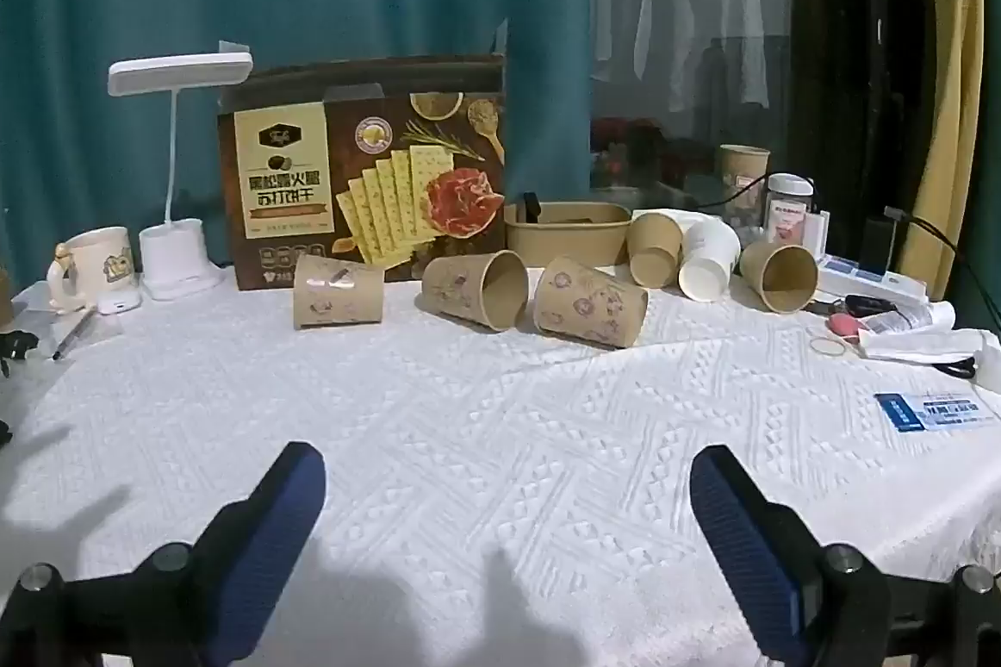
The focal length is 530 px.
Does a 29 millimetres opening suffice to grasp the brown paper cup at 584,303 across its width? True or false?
False
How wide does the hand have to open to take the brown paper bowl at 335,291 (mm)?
60
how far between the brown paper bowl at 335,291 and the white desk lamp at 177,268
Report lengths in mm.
288
